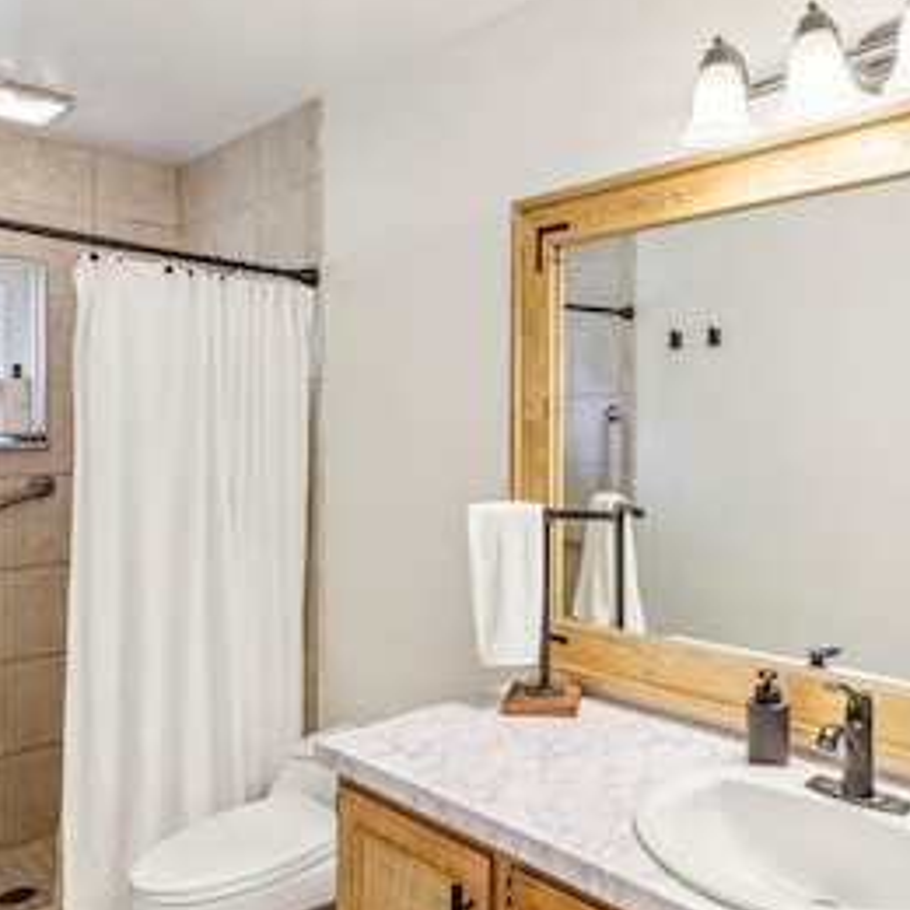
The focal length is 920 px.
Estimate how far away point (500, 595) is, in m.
1.923
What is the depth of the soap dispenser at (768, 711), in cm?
150.9
